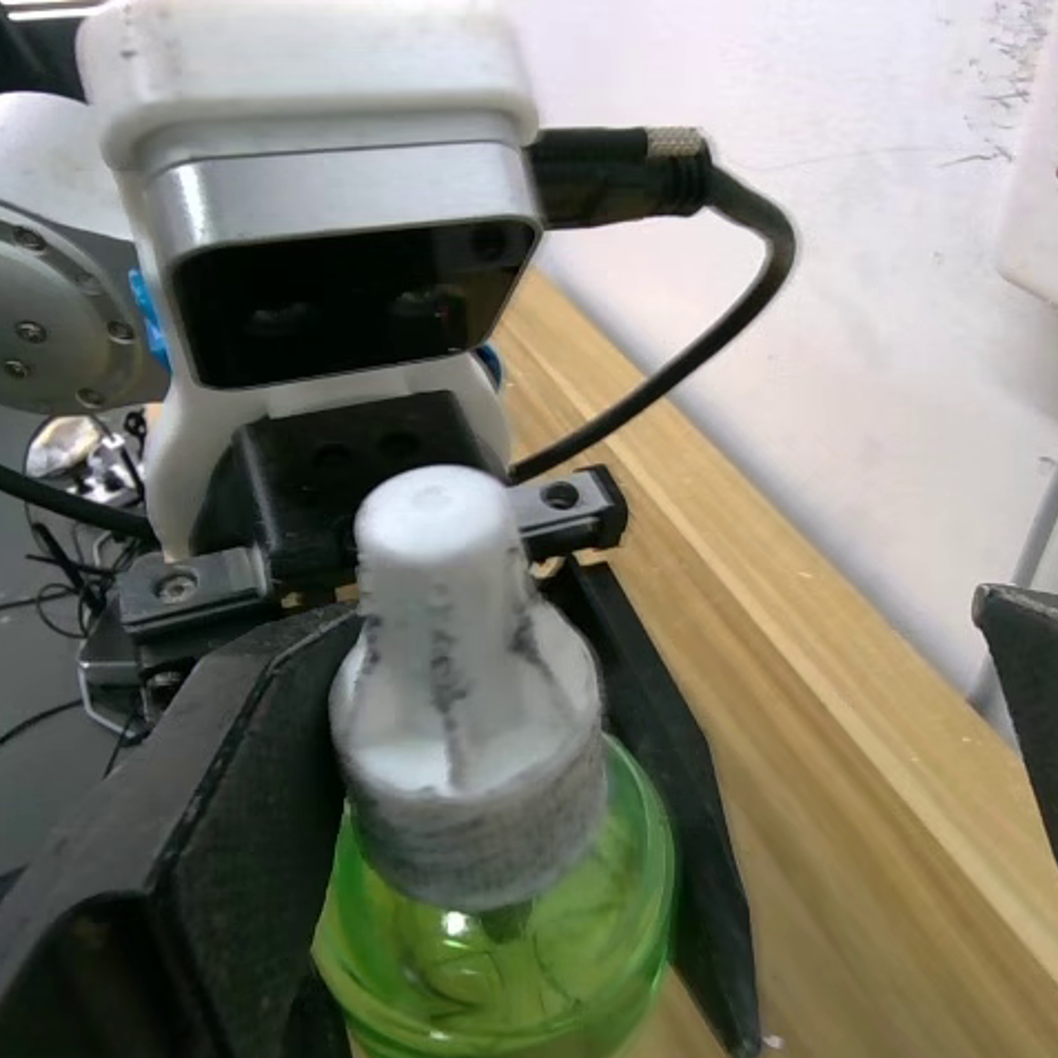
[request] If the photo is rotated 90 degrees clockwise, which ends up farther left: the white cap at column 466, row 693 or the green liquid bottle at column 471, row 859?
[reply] the green liquid bottle
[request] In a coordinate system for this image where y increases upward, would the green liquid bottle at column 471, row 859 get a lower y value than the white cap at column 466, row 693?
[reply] yes
